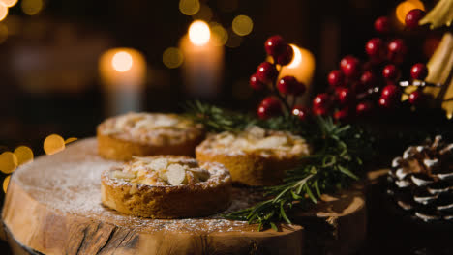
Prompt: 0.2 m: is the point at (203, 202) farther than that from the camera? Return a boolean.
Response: True

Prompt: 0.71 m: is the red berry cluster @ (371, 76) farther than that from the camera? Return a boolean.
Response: False

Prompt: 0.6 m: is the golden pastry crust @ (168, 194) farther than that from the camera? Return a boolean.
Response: False

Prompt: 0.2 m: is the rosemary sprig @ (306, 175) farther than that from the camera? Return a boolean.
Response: True

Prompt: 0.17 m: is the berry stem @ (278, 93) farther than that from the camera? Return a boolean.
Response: True

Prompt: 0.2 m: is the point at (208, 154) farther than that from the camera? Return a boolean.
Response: True

